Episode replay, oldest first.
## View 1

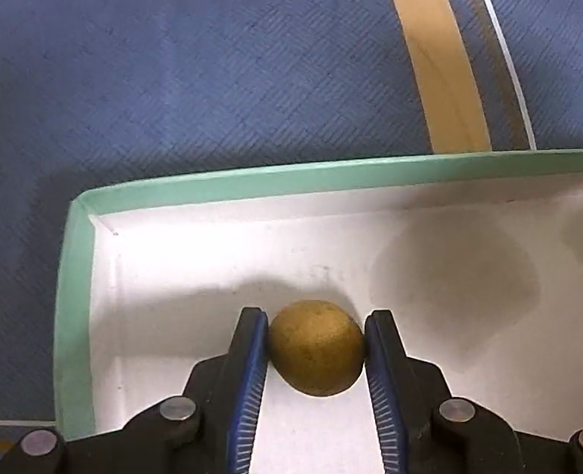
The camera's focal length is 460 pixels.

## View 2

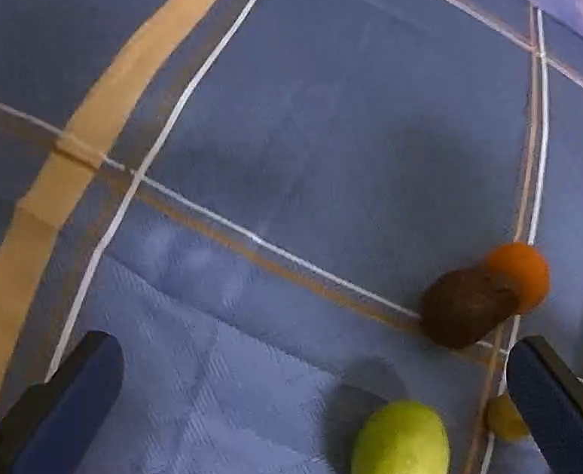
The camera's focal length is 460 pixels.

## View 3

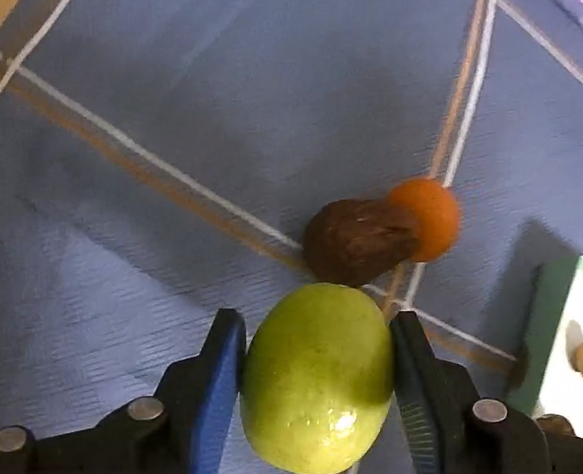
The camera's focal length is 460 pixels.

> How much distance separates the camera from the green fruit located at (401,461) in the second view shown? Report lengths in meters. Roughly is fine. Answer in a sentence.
I'd say 0.15 m.
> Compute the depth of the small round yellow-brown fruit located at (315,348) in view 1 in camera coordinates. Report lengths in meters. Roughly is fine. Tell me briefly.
Roughly 0.11 m from the viewpoint.
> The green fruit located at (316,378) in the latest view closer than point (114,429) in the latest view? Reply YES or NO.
NO.
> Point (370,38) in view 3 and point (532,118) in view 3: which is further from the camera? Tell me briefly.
Point (532,118) in view 3, by depth.
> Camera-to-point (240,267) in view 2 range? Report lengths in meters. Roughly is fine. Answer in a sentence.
Point (240,267) in view 2 sits about 0.20 m away.
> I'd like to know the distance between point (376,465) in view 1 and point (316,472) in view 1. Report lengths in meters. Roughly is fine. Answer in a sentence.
The distance is about 0.02 m.
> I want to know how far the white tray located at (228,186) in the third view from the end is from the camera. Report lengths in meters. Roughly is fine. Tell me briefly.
0.12 m or so.
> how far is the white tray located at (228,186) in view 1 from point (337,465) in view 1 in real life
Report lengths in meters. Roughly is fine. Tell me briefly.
About 0.09 m apart.
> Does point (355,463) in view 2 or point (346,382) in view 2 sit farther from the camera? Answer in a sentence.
My answer is point (346,382) in view 2.
